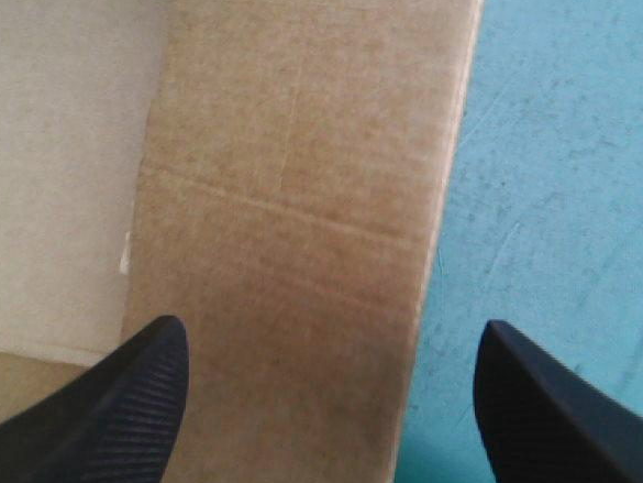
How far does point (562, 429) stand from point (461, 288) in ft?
0.521

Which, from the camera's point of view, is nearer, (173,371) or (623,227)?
(173,371)

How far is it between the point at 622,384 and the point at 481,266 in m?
0.079

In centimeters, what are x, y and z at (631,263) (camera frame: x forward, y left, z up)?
(23.8, -13.5, -0.9)

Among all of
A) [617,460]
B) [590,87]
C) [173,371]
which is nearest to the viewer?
[617,460]

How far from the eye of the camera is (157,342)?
105 millimetres

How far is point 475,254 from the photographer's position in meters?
0.239

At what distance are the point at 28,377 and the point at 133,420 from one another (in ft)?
0.586

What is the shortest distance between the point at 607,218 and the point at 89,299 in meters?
0.229

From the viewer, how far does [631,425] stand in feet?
0.265

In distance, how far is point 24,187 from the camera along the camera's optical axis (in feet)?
0.789

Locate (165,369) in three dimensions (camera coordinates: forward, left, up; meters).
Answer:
(0.108, 0.030, -0.025)

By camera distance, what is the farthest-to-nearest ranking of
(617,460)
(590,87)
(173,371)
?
(590,87) > (173,371) > (617,460)

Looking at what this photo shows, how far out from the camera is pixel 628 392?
0.794 ft

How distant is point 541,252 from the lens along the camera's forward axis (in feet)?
0.783

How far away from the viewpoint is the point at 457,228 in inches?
9.40

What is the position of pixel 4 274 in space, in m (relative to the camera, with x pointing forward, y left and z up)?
(0.243, 0.139, -0.014)

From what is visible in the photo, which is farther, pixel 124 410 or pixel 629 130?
pixel 629 130

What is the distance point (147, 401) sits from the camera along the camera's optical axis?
0.100m

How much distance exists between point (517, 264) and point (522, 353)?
0.146 meters

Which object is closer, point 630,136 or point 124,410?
point 124,410

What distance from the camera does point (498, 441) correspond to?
0.361 feet

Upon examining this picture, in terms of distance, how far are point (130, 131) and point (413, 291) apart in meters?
0.164
